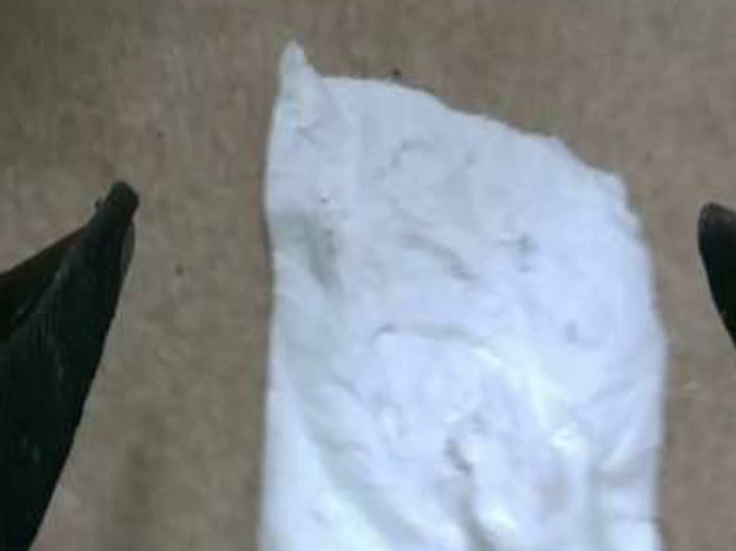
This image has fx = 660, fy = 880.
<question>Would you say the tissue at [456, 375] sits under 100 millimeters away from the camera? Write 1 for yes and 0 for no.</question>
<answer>0</answer>
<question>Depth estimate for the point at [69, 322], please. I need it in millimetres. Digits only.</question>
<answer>95</answer>
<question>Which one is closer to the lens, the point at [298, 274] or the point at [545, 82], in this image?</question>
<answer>point at [298, 274]</answer>
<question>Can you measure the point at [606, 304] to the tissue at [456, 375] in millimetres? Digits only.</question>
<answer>51</answer>
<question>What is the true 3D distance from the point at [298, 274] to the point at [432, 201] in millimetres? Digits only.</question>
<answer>46</answer>
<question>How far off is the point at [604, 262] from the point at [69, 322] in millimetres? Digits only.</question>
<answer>157</answer>
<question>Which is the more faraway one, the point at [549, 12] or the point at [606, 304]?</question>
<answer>point at [549, 12]</answer>
